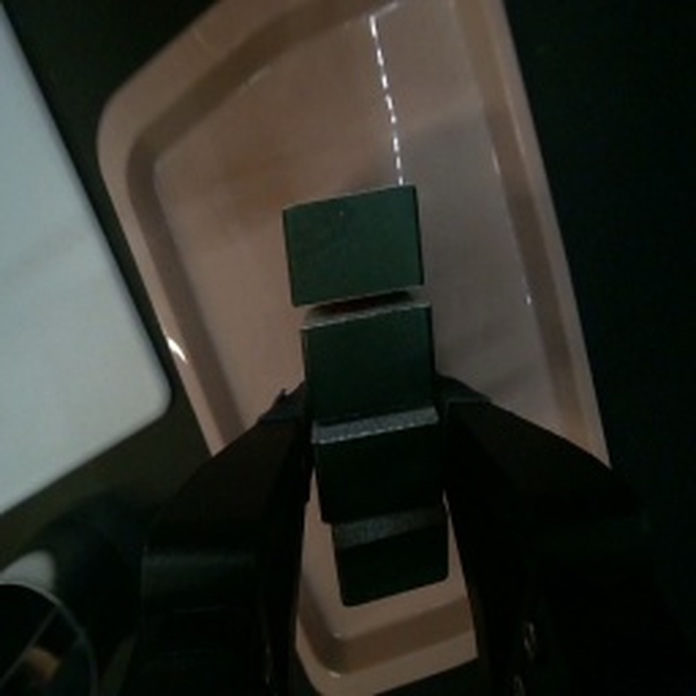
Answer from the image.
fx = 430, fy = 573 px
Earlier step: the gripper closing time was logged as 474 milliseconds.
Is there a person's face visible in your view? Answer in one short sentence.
No, there is no face in view.

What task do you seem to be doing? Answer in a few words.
Handling blocky items over a tray

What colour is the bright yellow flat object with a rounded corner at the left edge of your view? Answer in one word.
White

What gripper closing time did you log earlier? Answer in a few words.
474 milliseconds

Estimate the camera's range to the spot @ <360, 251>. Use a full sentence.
The image puts the spot @ <360, 251> at a depth of 4.0 inches.

